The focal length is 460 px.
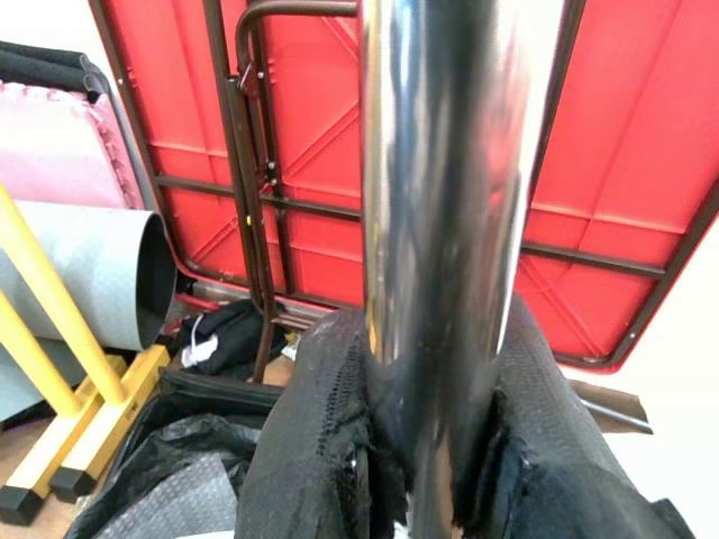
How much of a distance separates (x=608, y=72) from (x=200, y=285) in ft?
3.044

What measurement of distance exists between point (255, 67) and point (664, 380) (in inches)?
30.72

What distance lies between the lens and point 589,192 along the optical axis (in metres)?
0.605

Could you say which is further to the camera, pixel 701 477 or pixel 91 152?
pixel 91 152

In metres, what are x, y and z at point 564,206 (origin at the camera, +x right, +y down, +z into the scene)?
(0.282, -0.081, 0.628)

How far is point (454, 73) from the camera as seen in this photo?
2.08 inches

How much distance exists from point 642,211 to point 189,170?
70.9cm

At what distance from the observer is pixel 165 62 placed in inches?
27.01

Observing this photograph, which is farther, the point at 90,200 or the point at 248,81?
the point at 90,200

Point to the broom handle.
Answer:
(444, 203)

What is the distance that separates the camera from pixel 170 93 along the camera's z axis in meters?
0.719

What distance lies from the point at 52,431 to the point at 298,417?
1.015 meters

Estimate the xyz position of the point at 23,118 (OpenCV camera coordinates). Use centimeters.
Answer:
(-61.2, -26.7, 82.9)

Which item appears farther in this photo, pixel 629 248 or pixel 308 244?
pixel 308 244

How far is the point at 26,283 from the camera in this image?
0.744m

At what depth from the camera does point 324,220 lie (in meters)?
0.772

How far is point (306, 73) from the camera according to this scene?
0.622 meters

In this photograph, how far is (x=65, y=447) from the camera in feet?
2.778
